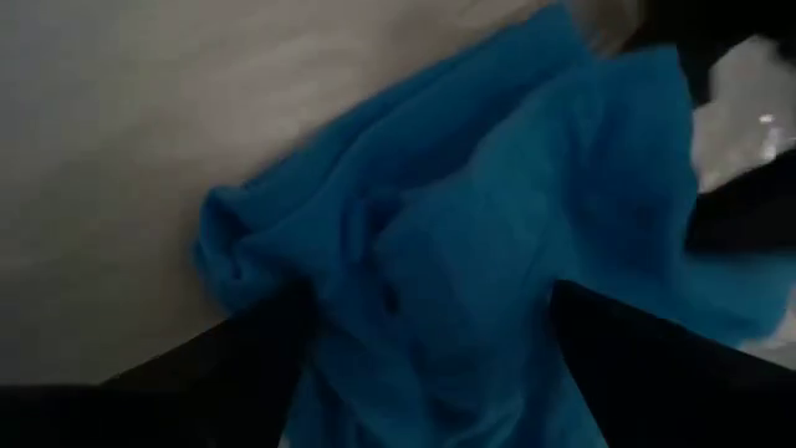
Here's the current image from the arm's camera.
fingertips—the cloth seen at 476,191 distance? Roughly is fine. 3cm
